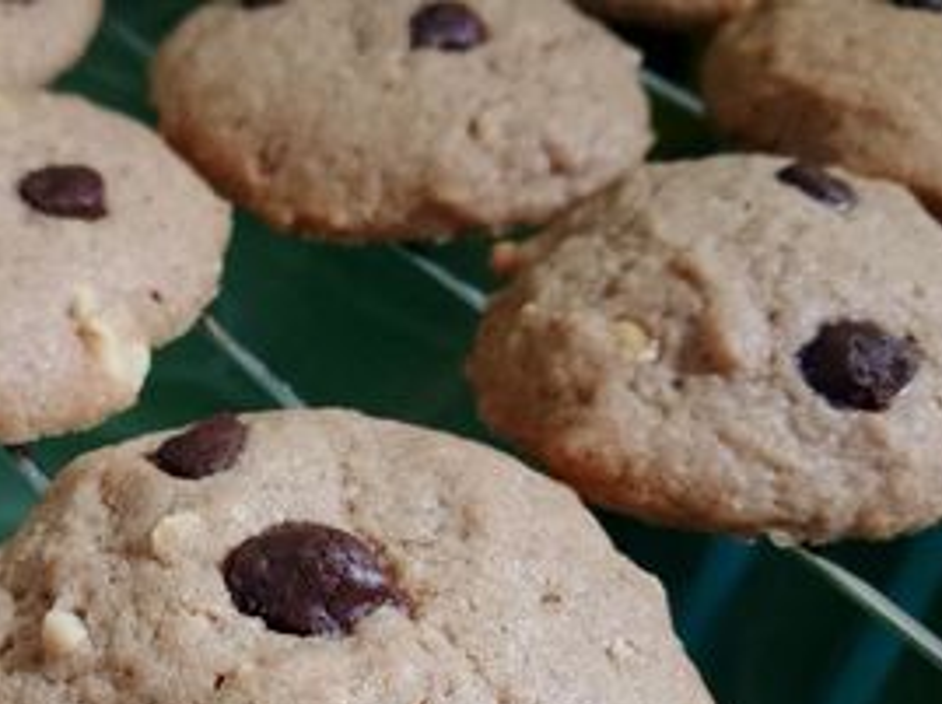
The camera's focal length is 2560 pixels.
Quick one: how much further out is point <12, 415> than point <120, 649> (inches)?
1.1 in
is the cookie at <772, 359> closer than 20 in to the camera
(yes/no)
Yes
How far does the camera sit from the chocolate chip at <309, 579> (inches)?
7.1 in
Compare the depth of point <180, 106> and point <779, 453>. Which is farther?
Point <180, 106>
